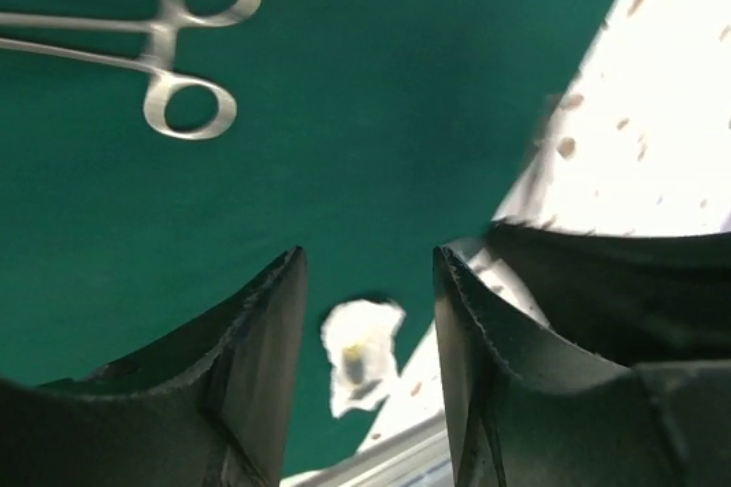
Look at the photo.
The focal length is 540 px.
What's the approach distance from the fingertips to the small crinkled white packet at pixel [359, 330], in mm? 59
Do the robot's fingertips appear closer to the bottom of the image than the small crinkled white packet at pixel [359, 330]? no
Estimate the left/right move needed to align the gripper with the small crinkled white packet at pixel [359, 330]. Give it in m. left 0.016
